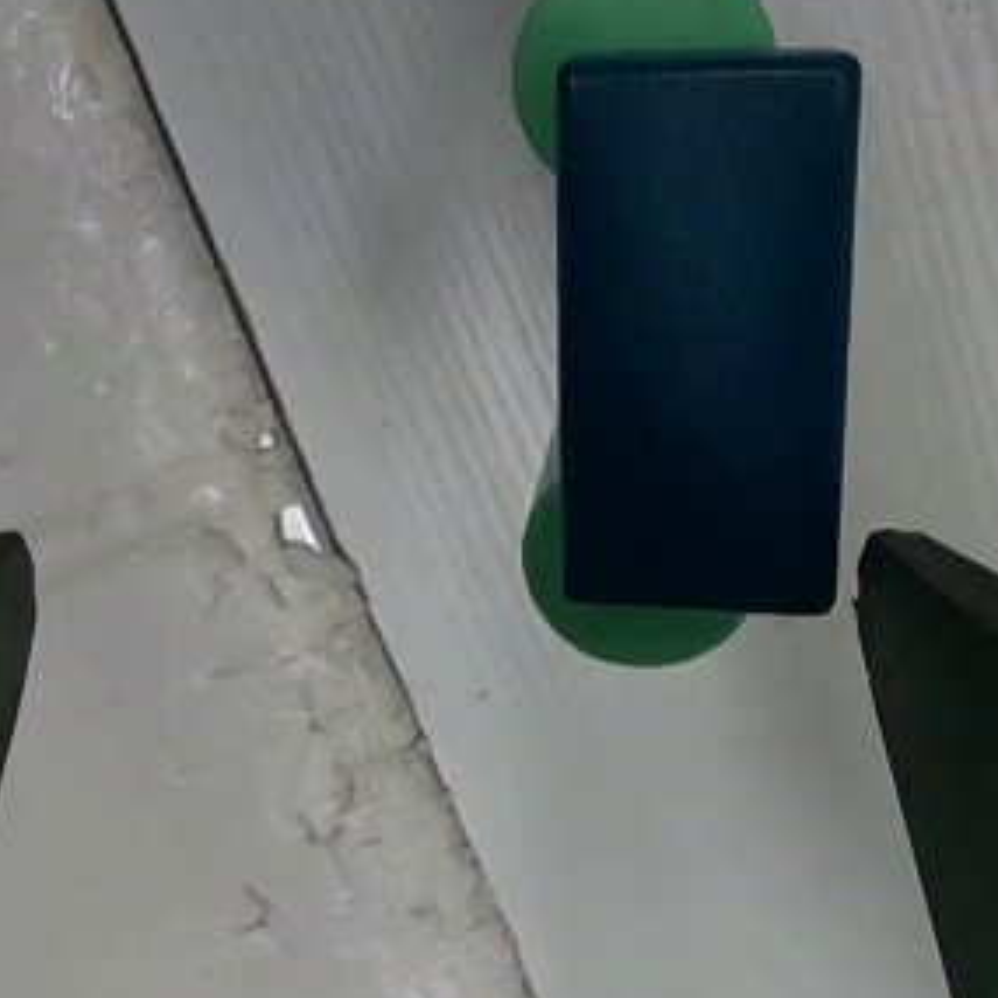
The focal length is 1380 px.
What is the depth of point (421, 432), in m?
0.257
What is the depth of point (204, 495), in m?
0.261
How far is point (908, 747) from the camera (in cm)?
13.1
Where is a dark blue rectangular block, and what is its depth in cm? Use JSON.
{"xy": [705, 176], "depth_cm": 13.8}
